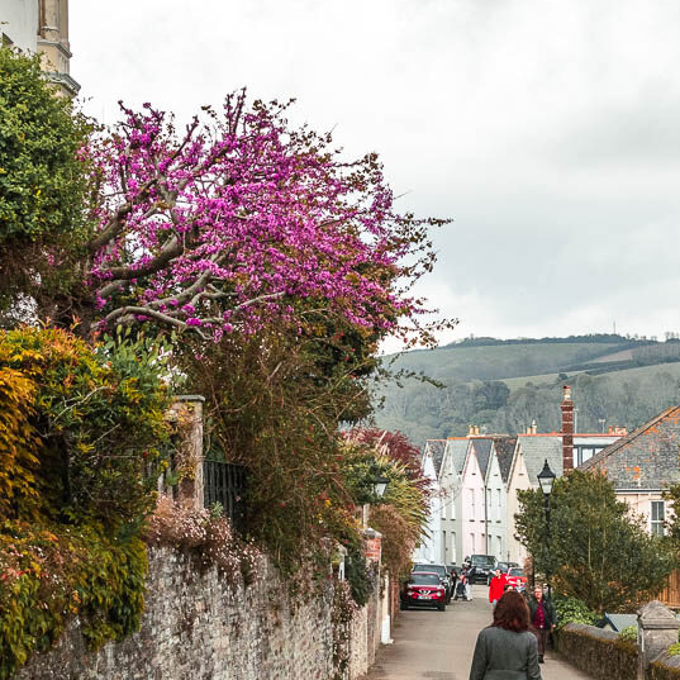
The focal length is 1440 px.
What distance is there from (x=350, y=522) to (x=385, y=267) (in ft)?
12.5

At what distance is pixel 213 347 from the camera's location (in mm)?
16772

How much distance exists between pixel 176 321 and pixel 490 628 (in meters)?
6.19

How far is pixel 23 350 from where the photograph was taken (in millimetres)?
9483

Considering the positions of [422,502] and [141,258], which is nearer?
[141,258]

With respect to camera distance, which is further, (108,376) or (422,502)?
(422,502)

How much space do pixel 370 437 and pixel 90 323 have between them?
63.5 feet

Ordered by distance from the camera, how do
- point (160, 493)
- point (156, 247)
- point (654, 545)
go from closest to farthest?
point (160, 493) < point (156, 247) < point (654, 545)

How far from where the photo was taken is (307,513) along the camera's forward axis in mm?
16612

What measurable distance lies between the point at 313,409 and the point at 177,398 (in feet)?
10.2

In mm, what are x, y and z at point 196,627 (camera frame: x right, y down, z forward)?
(-1227, 2469, 12383)

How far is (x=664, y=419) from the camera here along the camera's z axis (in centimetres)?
7227

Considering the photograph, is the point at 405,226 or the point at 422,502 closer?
the point at 405,226

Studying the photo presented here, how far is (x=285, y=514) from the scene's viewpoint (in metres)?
16.7

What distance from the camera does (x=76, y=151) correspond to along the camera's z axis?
16175 mm

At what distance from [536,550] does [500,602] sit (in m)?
32.6

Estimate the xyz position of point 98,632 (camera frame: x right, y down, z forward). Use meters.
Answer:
(-1.53, 1.86, 9.19)

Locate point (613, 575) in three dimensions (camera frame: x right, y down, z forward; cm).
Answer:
(816, 703, 4237)

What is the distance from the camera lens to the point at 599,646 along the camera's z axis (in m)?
28.2

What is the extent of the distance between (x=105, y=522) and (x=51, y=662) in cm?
164

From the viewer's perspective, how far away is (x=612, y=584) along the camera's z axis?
4223 centimetres

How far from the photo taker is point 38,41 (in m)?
23.8

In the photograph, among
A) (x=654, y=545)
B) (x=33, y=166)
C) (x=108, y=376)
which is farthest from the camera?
(x=654, y=545)
